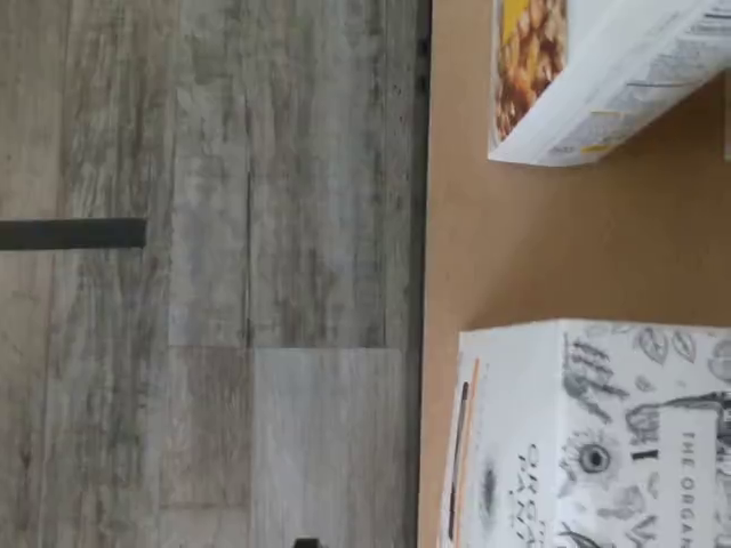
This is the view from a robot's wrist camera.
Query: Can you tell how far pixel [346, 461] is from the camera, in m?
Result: Depth: 0.425 m.
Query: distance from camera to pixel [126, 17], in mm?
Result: The camera is 445 mm from pixel [126, 17].
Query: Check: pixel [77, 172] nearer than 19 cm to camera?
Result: no
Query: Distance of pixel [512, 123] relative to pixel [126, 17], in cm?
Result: 27.5 cm or so.
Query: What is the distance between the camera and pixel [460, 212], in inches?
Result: Approximately 14.4 in.
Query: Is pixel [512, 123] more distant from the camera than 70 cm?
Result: no
